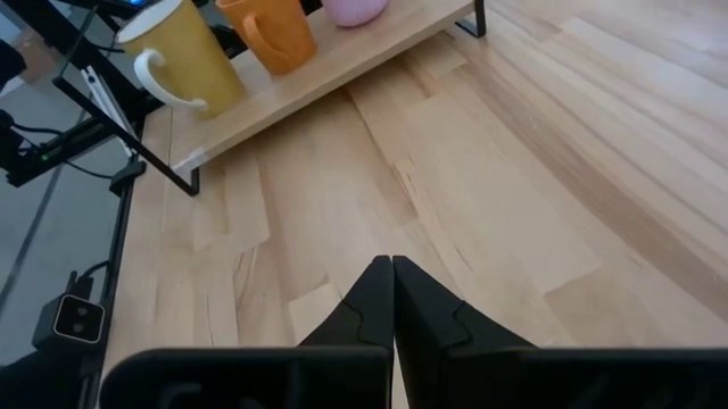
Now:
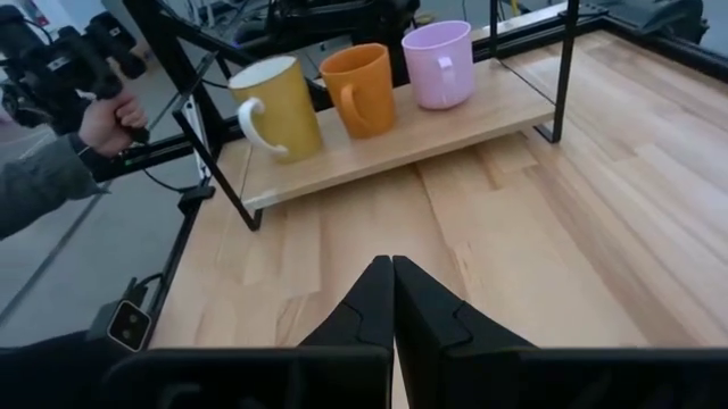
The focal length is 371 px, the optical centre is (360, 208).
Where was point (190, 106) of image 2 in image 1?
[92, 79]
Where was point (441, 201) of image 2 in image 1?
[377, 121]
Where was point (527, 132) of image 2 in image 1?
[450, 30]
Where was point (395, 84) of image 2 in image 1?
[307, 10]
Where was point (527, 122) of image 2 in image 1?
[447, 19]
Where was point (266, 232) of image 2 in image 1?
[207, 193]
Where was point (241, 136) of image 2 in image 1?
[158, 101]
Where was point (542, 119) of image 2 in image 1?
[461, 13]
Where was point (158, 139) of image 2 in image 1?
[72, 126]
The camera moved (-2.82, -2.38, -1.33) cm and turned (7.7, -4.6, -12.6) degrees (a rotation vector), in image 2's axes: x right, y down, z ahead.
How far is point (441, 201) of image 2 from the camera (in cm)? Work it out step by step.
Same point in image 1: (377, 121)
Lens distortion: small
With the camera's turn undone = (377, 121) rotated by (-7.7, 4.6, 12.6) degrees = (419, 180)
Parallax in x = 419 - 441 = -22 px
Pixels from centre = 419 - 360 = 59 px
Depth = (focal length × move right - pixels from centre × move ahead) / parallax = (371 × (-2.82) - 59 × (-1.33)) / (-22) = (-1046.22 - (-78.47)) / (-22) = -967.75 / (-22) = 44.0 cm
